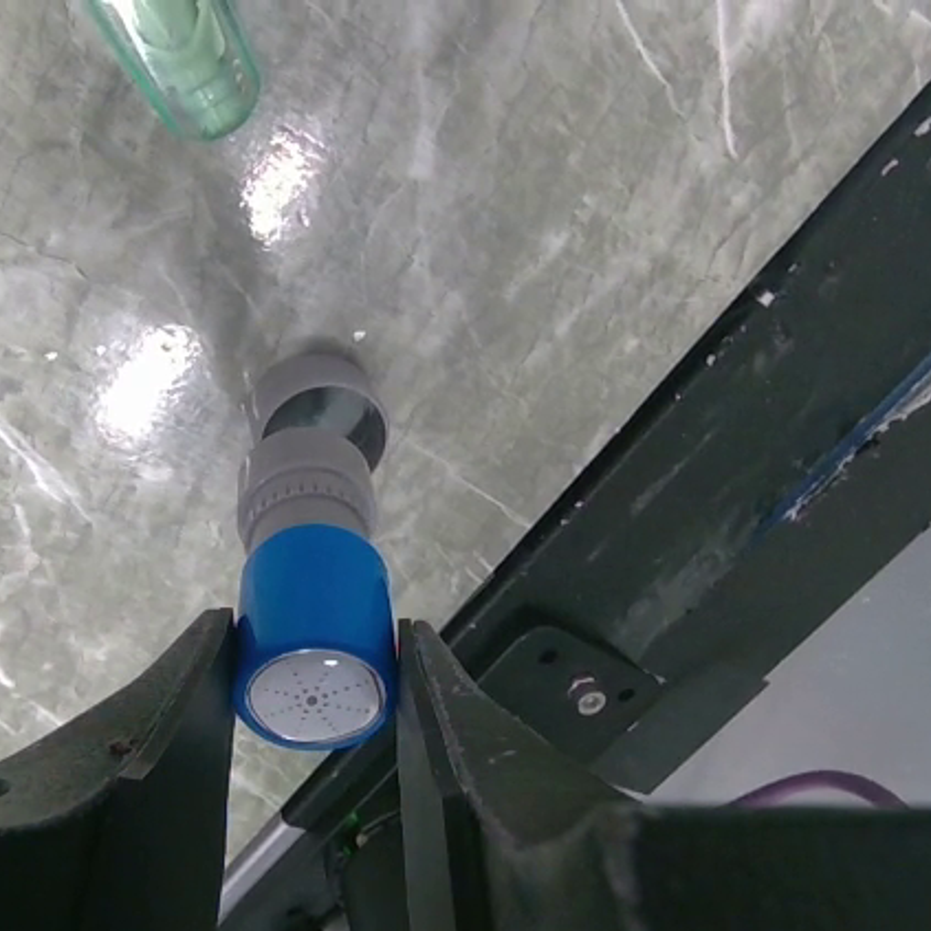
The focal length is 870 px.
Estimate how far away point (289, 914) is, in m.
0.32
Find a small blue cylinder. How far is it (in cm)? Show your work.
Pixel: (313, 595)
Edges: (311, 747), (324, 525)
Span in the image = √((324 - 311)² + (747 - 525)²) = 222 px
Physical span ≈ 3.8 cm
Depth = focal length · physical span / span in the image = 870 · 3.8 / 222 = 14.9 cm
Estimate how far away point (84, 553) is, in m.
0.23
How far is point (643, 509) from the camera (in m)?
0.26
